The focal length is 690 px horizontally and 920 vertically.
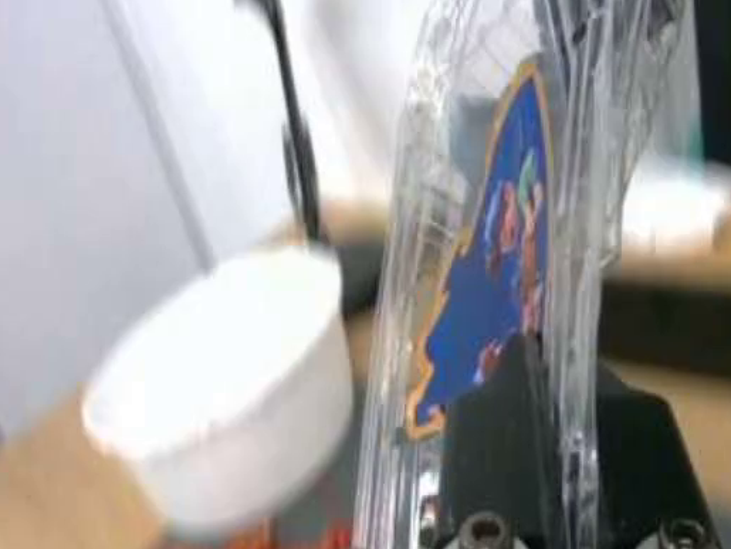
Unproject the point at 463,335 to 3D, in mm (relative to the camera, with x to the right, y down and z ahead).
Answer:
(23, 11, 158)

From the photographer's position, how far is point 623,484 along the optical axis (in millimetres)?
97

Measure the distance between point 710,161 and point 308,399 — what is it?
57.6cm

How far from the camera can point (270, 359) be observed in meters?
0.706

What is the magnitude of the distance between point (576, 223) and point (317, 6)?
0.814 metres

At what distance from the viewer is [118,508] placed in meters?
0.711

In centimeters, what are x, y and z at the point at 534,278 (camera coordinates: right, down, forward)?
(3.6, 0.1, 14.2)

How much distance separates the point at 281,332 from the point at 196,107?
19.73 inches

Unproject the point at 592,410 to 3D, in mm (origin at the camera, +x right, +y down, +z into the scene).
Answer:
(39, 17, 111)

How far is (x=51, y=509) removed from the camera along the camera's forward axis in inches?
29.34

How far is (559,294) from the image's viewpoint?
5.19 inches

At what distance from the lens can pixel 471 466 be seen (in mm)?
104

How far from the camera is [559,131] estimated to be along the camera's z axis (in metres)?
0.143

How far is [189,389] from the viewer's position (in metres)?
0.705

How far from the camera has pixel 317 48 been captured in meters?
0.934

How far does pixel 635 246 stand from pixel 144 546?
0.486 metres

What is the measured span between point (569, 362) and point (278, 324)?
1.944ft
